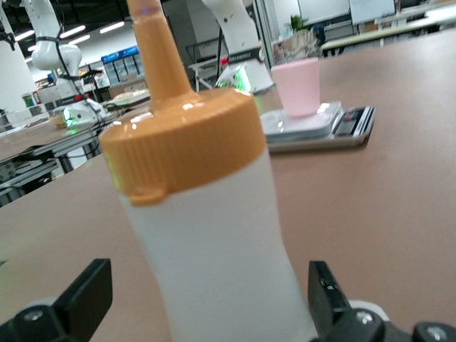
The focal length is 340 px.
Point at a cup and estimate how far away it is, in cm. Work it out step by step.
Pixel: (296, 79)
Endpoints: (278, 93), (318, 85)
Apparent span = √((318 - 278)² + (93 - 85)²) = 41 px
Actual span ≈ 6.5 cm
Depth = focal length × actual span / apparent span = 340 × 6.5 / 41 = 53.9 cm
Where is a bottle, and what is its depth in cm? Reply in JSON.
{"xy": [189, 163], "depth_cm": 11.2}
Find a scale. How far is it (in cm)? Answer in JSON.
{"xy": [337, 127], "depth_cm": 49.8}
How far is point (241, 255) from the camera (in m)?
0.129
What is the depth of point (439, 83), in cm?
66.6
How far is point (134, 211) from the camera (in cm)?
12.3
